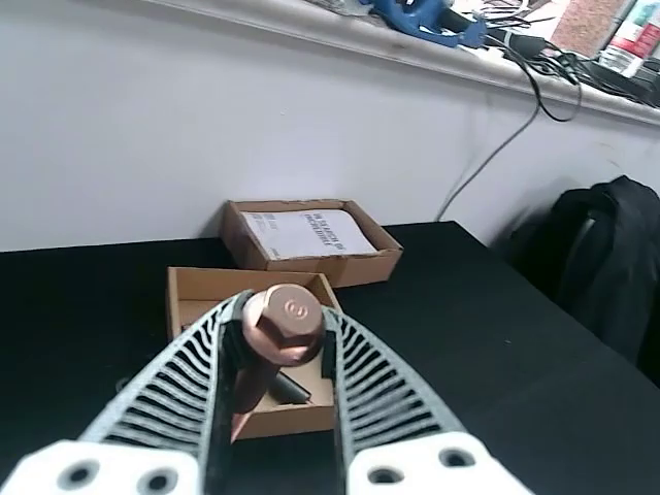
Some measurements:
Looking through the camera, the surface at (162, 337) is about 42 cm away.
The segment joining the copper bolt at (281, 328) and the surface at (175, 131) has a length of 42 cm.
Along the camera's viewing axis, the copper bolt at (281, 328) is 11 cm out.
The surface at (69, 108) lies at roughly 42 cm from the camera.
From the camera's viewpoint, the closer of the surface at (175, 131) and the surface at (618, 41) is the surface at (175, 131).
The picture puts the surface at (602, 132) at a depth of 90 cm.
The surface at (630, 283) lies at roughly 79 cm from the camera.
